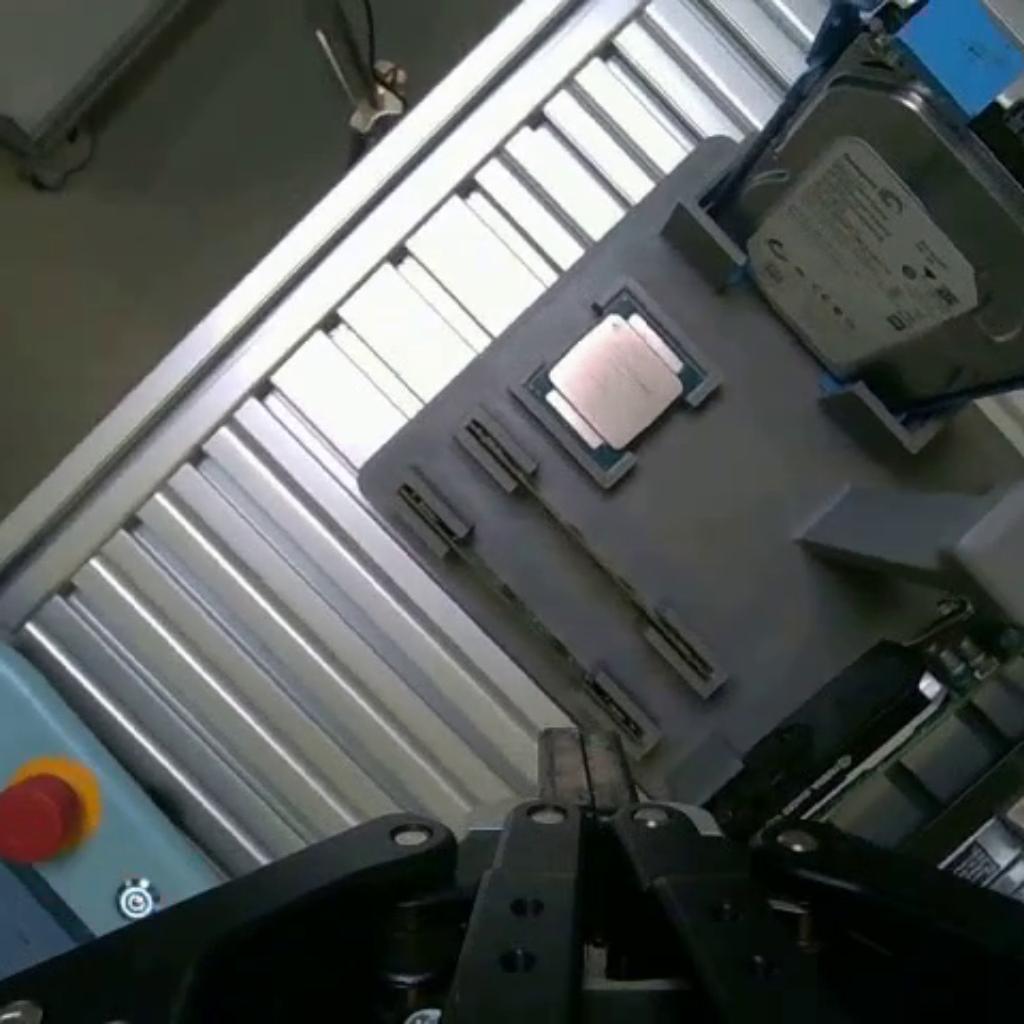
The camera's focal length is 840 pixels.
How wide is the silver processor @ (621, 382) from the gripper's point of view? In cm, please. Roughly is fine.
5

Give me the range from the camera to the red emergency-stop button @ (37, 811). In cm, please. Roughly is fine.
30

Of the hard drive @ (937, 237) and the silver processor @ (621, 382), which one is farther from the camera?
silver processor

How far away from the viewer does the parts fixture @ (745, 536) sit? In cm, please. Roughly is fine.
34

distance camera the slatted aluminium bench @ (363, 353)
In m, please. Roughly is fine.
0.36

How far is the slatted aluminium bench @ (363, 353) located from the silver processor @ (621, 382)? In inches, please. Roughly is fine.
4

